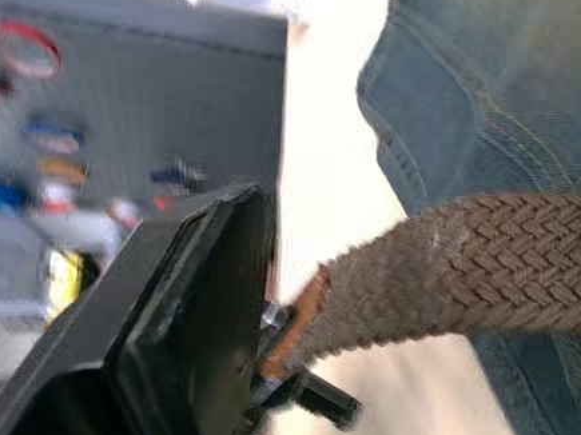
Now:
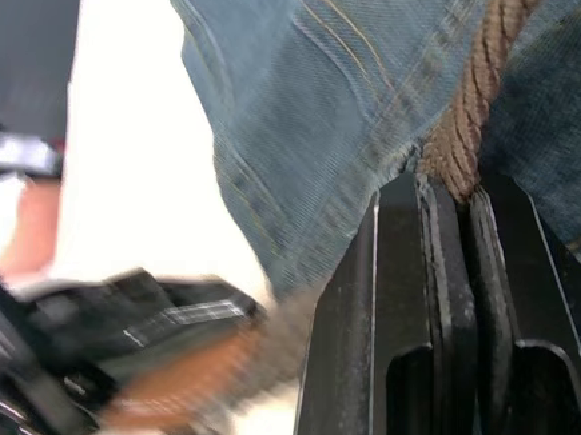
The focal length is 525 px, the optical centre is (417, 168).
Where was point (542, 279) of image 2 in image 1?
on the gripper
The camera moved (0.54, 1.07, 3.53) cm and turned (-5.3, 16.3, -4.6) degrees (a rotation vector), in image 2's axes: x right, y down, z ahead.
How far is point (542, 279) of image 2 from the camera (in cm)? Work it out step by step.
Same point in image 1: it moves with the camera, so can't triangulate
Depth by eye ≈ 6.3 cm
